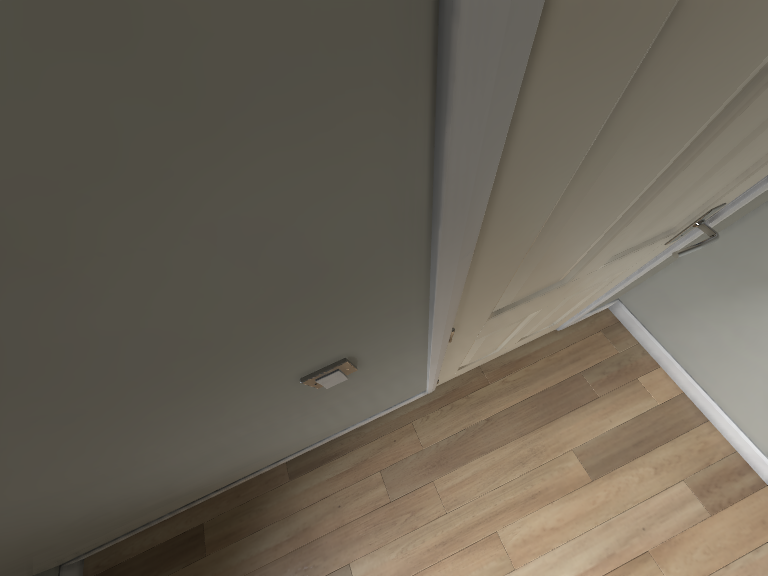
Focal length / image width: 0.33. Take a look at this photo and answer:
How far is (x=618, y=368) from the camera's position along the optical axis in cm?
150.6

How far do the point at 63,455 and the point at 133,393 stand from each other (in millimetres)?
179

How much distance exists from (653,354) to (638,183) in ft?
5.375

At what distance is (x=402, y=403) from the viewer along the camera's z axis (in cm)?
148.4

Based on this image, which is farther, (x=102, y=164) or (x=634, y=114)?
(x=634, y=114)

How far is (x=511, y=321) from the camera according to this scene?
0.843 m

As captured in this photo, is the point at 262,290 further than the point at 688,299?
No

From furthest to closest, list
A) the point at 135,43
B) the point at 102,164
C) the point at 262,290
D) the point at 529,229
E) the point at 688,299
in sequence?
the point at 688,299 → the point at 529,229 → the point at 262,290 → the point at 102,164 → the point at 135,43

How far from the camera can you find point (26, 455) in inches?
12.19

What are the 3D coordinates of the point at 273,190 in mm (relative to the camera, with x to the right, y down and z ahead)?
(-65, -57, 164)

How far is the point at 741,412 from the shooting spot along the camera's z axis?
1.219m

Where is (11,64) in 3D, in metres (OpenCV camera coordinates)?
(-0.120, -0.072, 0.090)

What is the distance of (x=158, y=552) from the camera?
4.658ft

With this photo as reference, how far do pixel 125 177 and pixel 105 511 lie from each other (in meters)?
1.082

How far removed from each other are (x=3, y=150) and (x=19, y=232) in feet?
0.144

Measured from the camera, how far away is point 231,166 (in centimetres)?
14.3

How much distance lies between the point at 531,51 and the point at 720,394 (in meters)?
1.929

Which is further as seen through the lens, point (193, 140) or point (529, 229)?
point (529, 229)

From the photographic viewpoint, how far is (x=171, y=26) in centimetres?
9.7

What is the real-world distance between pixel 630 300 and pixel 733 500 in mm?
933

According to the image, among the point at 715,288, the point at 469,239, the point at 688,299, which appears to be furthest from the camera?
the point at 688,299

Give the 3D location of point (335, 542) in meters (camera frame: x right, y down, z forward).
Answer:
(-0.234, 1.227, 1.343)

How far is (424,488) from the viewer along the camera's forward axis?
1389 millimetres
